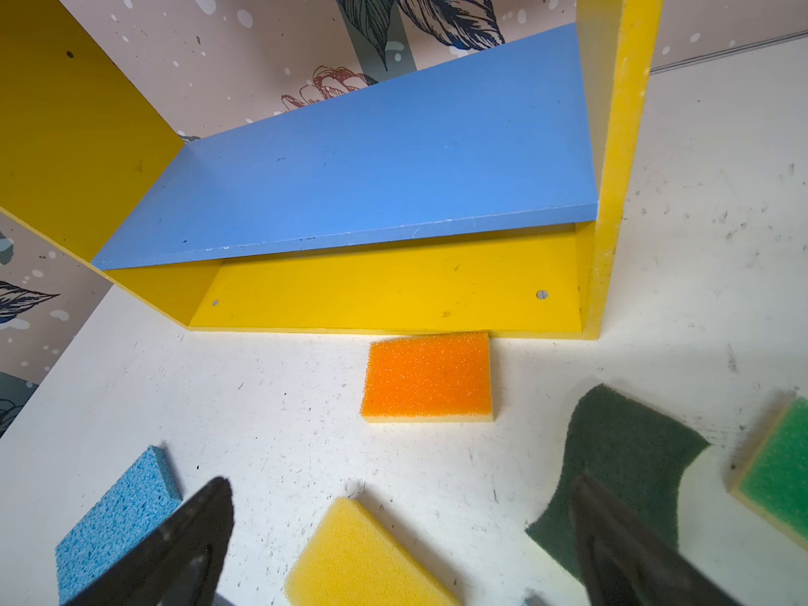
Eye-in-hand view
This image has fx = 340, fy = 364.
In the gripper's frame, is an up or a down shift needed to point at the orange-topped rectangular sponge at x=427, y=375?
down
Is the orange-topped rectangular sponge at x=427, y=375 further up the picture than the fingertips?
yep
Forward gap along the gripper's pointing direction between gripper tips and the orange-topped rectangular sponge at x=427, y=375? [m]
~0.178 m
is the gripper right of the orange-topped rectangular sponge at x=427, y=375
nope
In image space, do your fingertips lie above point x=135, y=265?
nope
